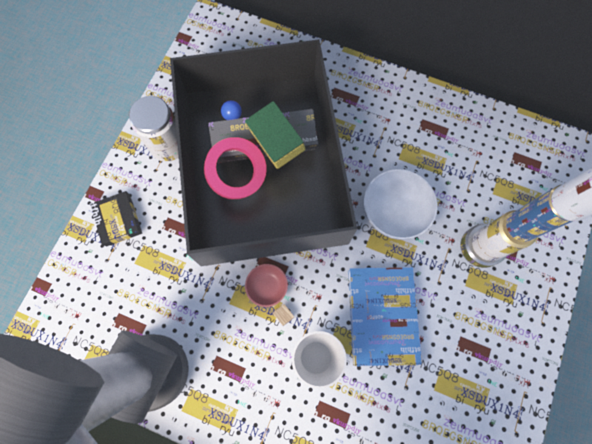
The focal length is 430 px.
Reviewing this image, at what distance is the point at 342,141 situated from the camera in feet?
3.075

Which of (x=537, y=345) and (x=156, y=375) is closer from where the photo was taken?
(x=156, y=375)

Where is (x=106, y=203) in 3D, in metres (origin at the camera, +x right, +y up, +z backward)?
(-0.379, 0.038, -0.866)

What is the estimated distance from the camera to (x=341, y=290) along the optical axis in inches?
33.39

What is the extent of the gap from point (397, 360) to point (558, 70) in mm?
698

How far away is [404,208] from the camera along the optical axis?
892 millimetres

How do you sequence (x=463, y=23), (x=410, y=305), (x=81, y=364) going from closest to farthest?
1. (x=81, y=364)
2. (x=410, y=305)
3. (x=463, y=23)

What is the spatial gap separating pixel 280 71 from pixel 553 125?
24.07 inches

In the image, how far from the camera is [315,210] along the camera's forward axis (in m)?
0.890

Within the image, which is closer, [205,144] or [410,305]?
[410,305]

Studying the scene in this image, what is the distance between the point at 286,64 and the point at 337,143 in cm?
24.2

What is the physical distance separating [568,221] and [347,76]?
22.46 inches

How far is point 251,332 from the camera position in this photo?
825 millimetres

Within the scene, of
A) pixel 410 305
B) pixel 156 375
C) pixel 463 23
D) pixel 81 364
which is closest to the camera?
pixel 81 364

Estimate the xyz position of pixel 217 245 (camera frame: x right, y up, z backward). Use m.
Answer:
(-0.157, -0.047, -0.868)

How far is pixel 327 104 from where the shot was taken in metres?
0.852

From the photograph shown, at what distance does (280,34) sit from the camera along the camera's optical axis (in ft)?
3.323

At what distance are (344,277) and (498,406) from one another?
36.4 centimetres

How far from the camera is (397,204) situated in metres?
0.894

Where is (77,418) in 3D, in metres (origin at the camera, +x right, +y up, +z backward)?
(-0.172, -0.155, -0.340)

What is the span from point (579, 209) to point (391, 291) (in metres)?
0.361

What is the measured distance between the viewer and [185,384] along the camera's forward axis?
793mm

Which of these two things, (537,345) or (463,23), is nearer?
(537,345)
